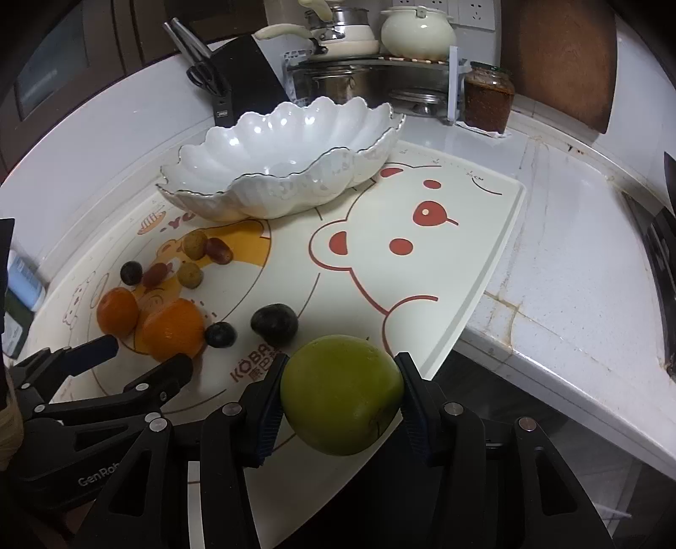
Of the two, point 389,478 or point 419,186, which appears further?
point 419,186

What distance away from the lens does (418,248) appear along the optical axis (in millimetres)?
202

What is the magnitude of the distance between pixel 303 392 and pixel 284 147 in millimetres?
365

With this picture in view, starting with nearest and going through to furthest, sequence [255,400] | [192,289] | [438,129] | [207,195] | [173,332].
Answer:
[255,400]
[173,332]
[207,195]
[192,289]
[438,129]

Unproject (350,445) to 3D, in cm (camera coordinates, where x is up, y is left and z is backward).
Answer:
(-5.3, -0.3, -7.8)

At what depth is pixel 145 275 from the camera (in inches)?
7.97

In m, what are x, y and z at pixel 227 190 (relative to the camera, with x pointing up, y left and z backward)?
(0.073, 0.083, -0.166)

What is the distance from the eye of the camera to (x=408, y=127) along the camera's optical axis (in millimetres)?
397

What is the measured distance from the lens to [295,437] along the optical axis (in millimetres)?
125

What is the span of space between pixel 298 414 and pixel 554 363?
169 millimetres

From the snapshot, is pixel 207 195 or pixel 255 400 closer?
pixel 255 400

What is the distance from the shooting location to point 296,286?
0.623 ft

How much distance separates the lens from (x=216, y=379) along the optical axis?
0.150 meters

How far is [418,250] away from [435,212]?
5.9 centimetres

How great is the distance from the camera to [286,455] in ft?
0.391

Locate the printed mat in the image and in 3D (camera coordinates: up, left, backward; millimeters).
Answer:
[465,237], at (47, -107, -206)

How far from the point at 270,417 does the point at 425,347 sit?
105 mm

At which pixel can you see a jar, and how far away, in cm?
[488, 99], 32.2 cm

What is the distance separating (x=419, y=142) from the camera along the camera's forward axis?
0.347m

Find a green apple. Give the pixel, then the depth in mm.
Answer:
(341, 395), 79 mm
